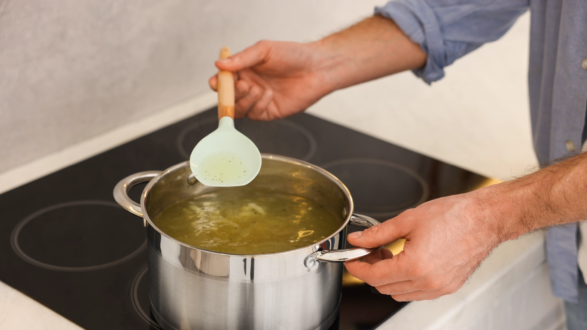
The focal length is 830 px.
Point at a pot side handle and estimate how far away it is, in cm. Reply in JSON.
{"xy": [345, 252], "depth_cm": 79.6}
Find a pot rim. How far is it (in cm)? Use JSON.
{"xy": [262, 157], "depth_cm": 96.0}
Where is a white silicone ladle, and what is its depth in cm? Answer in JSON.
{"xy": [225, 144], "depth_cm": 95.3}
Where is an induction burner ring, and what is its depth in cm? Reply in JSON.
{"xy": [278, 122], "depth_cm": 130.6}
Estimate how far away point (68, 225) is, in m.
1.014
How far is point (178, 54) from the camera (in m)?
1.323
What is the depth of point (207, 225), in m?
0.916
